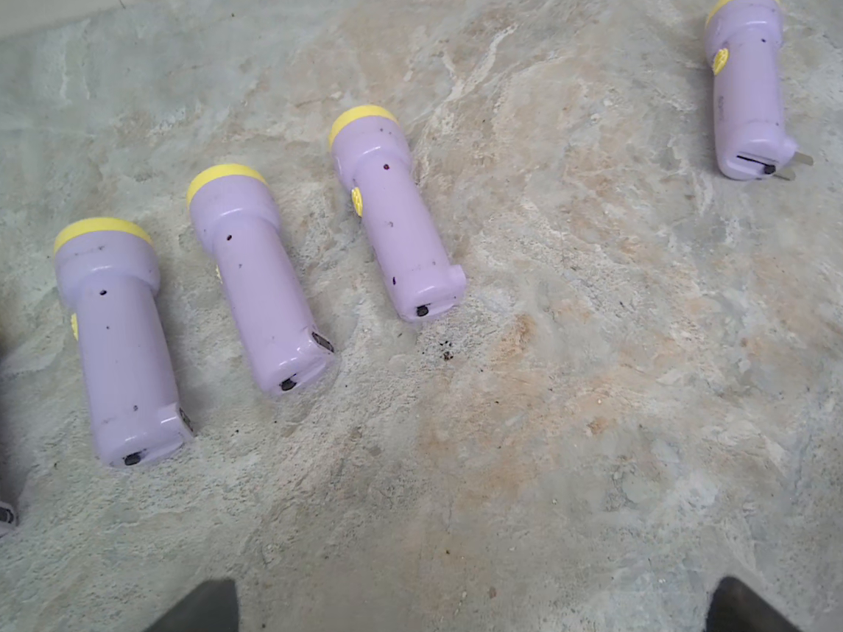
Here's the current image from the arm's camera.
How far must the end effector travel sideways and vertically to aim directly at the lone flashlight? Right by 16.4 cm and up by 7.1 cm.
10 cm forward along the gripper axis — would that still leave it short of the lone flashlight? Yes.
